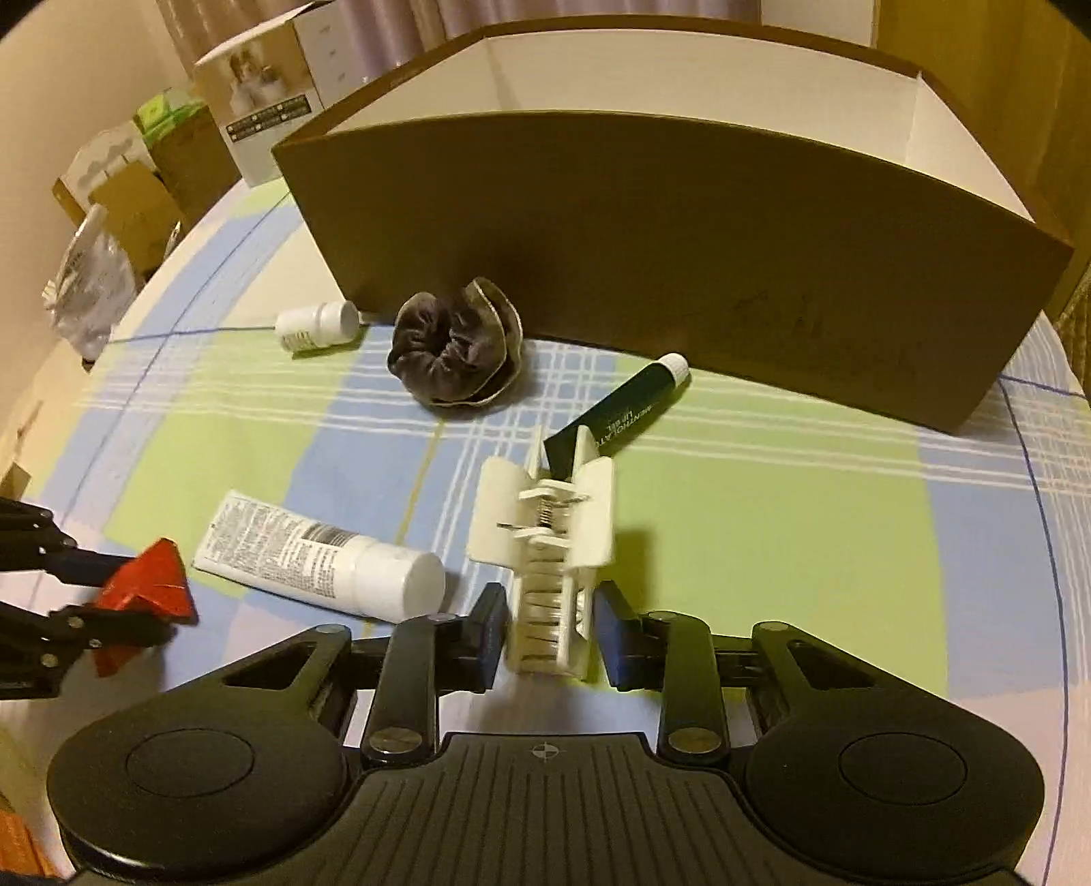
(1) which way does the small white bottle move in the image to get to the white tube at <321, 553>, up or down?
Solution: down
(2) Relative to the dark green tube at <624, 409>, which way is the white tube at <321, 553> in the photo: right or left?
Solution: left
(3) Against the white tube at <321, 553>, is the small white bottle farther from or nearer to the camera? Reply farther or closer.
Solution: farther
